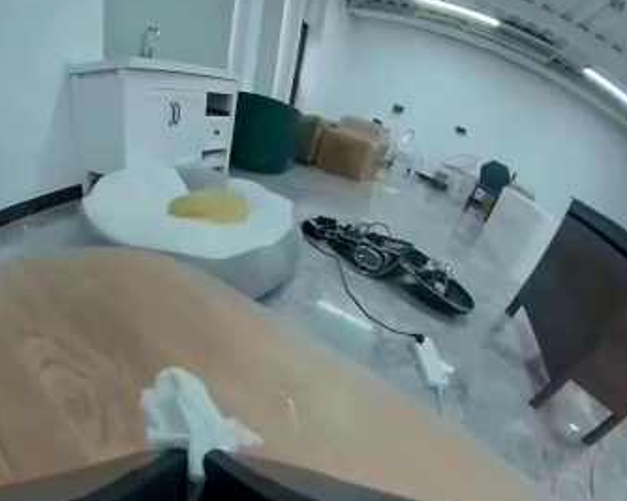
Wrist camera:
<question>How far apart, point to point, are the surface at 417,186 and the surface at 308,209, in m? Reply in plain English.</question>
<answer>Straight-line distance, the surface at 417,186 to the surface at 308,209: 2.97 meters.</answer>
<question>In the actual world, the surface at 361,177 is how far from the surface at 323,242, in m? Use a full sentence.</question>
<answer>A straight line from the surface at 361,177 to the surface at 323,242 would be 2.07 meters long.</answer>
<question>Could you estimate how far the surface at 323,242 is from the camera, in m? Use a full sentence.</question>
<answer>Looking through the camera, the surface at 323,242 is about 1.62 meters away.</answer>
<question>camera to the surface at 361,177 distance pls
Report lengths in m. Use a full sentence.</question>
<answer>The surface at 361,177 is at a depth of 3.47 meters.</answer>
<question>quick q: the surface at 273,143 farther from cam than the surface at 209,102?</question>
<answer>yep</answer>
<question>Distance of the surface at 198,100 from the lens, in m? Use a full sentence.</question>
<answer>The range from the camera to the surface at 198,100 is 1.53 meters.</answer>
